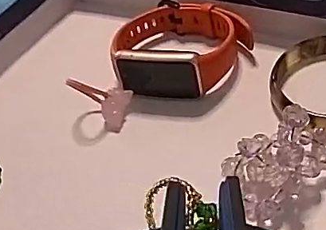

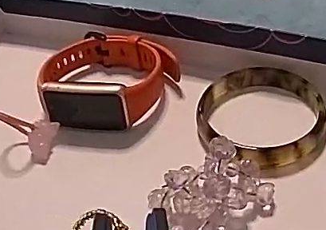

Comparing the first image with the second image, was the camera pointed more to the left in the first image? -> yes
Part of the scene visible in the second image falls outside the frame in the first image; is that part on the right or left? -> right
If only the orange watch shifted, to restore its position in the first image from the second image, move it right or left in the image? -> right
